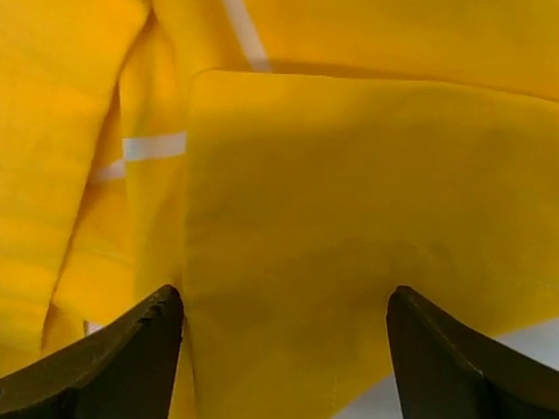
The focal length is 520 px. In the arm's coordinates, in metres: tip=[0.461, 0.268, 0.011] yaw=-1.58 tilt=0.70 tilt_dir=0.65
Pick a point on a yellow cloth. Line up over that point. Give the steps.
Yellow cloth: at (435, 94)
Where the gripper would land: (283, 297)
Gap right in the picture: about 0.036 m
Gap up in the picture: about 0.057 m
Picture right, in the arm's axes = (cos(yaw), sin(yaw)) = (cos(-1.58), sin(-1.58)) = (-0.009, -1.000)
Picture up, in the arm's axes = (-sin(yaw), cos(yaw)) = (1.000, -0.009)
Move = gap right * picture right + gap up * picture up = 0.036 * (-0.009, -1.000) + 0.057 * (1.000, -0.009) = (0.057, -0.037) m
Target = tip + move = (0.461, 0.268) + (0.057, -0.037) = (0.518, 0.231) m
Length of the move = sqrt(0.057^2 + (-0.037)^2) = 0.068 m
Lined up before the move (within 0.02 m)? 0.068 >= 0.02, so no
